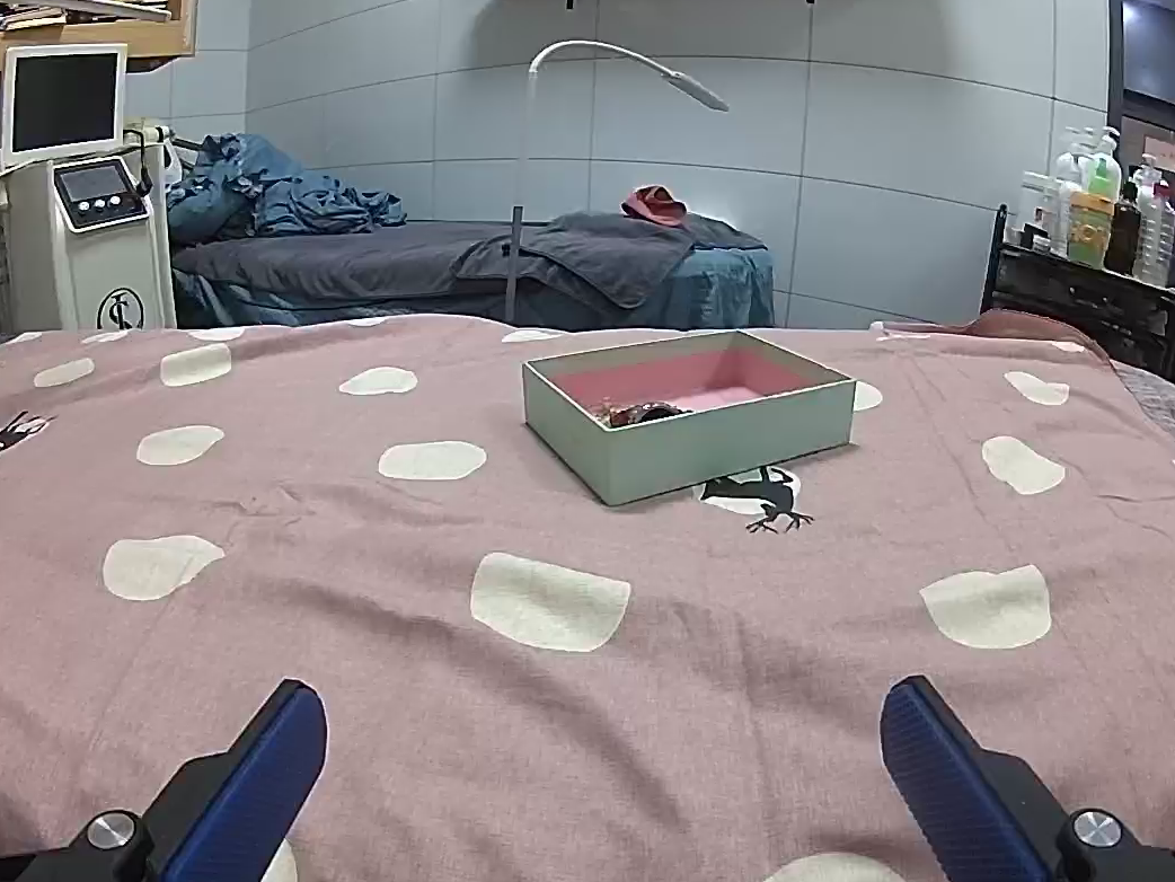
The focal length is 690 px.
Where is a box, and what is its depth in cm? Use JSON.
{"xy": [760, 404], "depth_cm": 43.2}
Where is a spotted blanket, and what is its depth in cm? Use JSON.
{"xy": [603, 837], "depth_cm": 19.8}
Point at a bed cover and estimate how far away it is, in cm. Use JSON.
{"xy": [591, 272], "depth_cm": 111.8}
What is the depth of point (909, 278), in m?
1.486
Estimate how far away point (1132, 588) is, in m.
0.276
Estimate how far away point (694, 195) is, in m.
1.680
